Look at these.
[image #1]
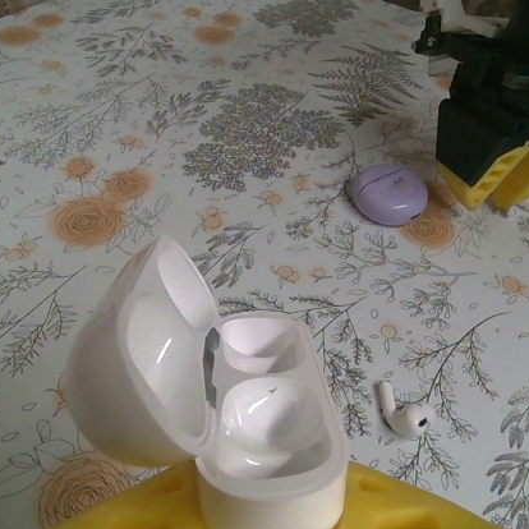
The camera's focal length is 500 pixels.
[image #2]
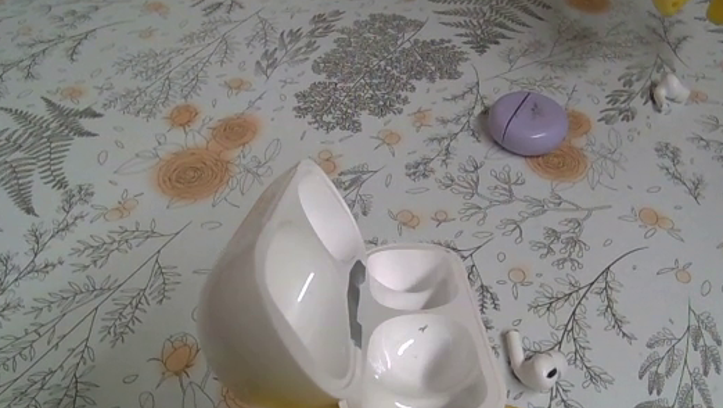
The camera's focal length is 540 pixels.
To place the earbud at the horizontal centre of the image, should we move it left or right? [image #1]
left
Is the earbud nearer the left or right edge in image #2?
right
